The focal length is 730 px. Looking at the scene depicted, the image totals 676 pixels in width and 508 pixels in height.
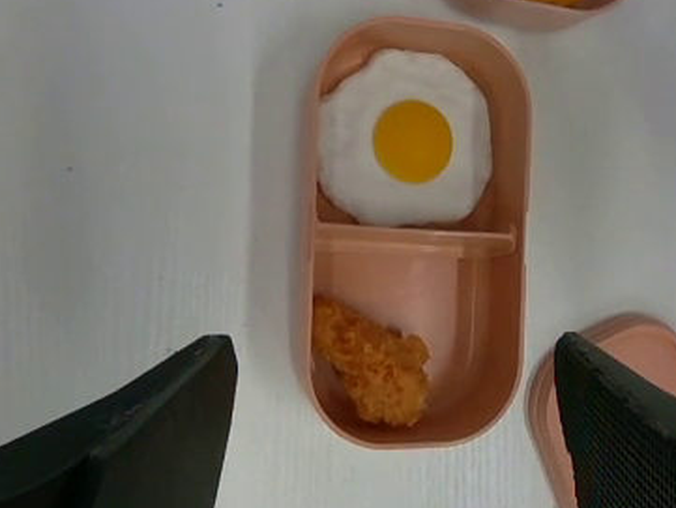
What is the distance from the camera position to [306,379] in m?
0.323

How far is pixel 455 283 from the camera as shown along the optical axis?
1.198 ft

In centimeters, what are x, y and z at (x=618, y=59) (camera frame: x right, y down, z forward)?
(15.3, -10.6, 38.9)

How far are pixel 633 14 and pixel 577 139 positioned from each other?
7.8cm

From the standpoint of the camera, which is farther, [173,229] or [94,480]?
[173,229]

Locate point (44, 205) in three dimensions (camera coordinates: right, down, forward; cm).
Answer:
(-12.8, -2.1, 32.7)

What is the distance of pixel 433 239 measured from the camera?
34.6 centimetres

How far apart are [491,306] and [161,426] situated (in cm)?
26.9

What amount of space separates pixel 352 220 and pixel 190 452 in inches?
9.39

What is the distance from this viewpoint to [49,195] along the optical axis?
0.327 m

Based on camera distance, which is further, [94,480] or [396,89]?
[396,89]

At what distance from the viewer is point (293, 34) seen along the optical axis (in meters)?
0.349

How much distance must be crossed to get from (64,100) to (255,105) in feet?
0.273

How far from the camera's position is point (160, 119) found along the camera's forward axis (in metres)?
0.337

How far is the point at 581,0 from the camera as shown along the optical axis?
1.208 feet

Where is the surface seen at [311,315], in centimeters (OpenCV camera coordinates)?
(-1.2, 2.8, 33.6)

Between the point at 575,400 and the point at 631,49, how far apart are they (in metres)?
0.318

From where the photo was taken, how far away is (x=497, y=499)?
1.238 ft

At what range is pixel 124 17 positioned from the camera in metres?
0.333

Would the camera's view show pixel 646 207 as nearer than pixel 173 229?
No

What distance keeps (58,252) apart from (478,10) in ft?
0.756

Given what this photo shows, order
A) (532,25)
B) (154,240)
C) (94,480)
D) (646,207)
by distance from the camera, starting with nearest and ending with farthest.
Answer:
(94,480) < (154,240) < (532,25) < (646,207)

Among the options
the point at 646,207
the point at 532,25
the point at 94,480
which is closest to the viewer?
the point at 94,480
